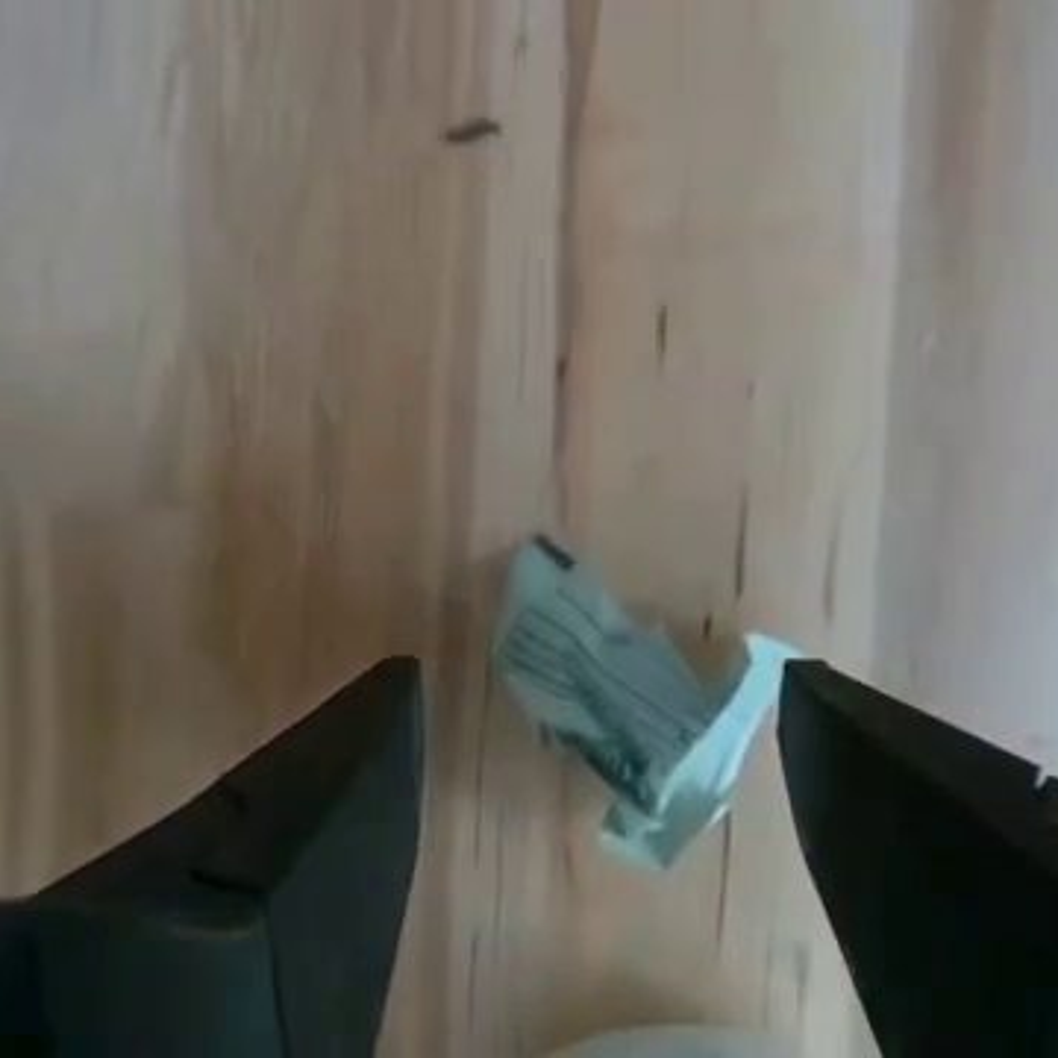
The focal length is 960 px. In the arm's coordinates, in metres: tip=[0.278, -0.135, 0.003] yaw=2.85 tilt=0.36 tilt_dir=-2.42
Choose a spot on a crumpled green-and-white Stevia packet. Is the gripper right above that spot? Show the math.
Crumpled green-and-white Stevia packet: pixel (633, 715)
Going straight down, the gripper lands at: (595, 678)
Gap right in the image ≈ 0.005 m
Gap up in the image ≈ -0.005 m
Image right, in the arm's axes = (cos(yaw), sin(yaw)) = (cos(2.85), sin(2.85)) = (-0.958, 0.287)
Image up, in the arm's axes = (-sin(yaw), cos(yaw)) = (-0.287, -0.958)
Move = gap right × image right + gap up × image up = 0.005 × (-0.958, 0.287) + (-0.005) × (-0.287, -0.958) = (-0.003, 0.006) m
Goal = tip + move = (0.278, -0.135) + (-0.003, 0.006) = (0.275, -0.129) m
Distance to move = √((-0.003)² + 0.006²) = 0.007 m
Lined up (within 0.02 m)? 0.007 < 0.02, so yes
